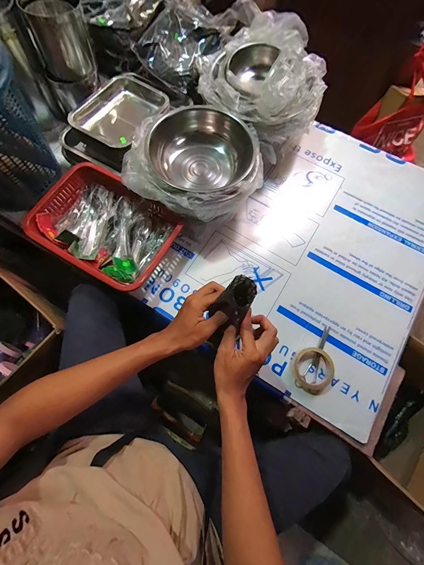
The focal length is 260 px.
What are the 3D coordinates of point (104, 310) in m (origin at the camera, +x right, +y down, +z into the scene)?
(-0.269, 0.069, 0.647)

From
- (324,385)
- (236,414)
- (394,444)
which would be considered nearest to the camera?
(236,414)

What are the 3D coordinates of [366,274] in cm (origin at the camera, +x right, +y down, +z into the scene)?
(42.2, -2.1, 70.6)

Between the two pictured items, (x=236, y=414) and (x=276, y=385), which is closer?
(x=236, y=414)

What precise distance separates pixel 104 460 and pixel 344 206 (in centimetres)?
83.8

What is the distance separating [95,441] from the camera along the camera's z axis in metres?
0.45

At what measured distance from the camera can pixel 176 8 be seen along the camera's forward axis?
0.74 m

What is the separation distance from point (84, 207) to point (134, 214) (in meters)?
0.16

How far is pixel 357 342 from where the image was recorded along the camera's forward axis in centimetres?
65.3

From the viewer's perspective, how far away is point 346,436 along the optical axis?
59.1 centimetres

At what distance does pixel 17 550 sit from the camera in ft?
0.85

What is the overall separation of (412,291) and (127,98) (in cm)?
97.8

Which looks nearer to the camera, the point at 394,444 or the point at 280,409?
the point at 280,409

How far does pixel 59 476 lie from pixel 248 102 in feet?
2.75

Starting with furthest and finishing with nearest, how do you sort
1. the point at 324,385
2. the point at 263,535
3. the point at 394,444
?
the point at 394,444 → the point at 324,385 → the point at 263,535

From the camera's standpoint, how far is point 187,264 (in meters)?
0.70

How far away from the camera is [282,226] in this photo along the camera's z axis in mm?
754

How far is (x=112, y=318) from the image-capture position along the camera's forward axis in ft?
2.12

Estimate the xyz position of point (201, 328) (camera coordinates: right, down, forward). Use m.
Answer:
(-0.017, 0.076, 0.425)

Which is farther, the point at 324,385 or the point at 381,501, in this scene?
the point at 381,501

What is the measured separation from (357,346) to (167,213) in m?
0.60

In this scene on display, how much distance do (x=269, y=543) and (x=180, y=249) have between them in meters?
0.59

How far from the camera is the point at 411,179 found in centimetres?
78.2
